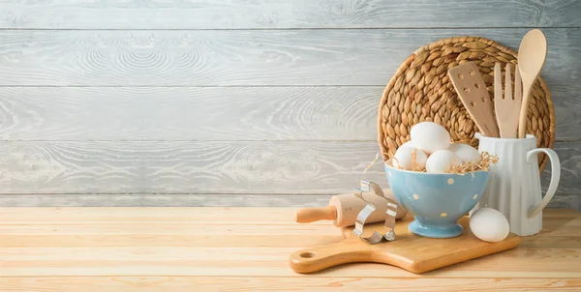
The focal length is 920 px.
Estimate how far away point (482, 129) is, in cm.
140.1
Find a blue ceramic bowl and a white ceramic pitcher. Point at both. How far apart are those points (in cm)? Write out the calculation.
Blue ceramic bowl: pixel (436, 198), depth ≈ 129.9 cm
White ceramic pitcher: pixel (517, 182), depth ≈ 136.1 cm
Gap in the image plane ≈ 13.1 cm
Depth gap = 136.1 - 129.9 = 6.2 cm
Straight-line distance = √(gap in the image plane² + depth gap²) = √(13.1² + 6.2²) = 14.5 cm
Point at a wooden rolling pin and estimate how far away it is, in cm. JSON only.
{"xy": [349, 210], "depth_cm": 139.0}
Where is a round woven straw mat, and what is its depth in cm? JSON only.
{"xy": [443, 101], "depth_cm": 152.1}
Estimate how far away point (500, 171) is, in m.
1.366
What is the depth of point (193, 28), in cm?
153.7
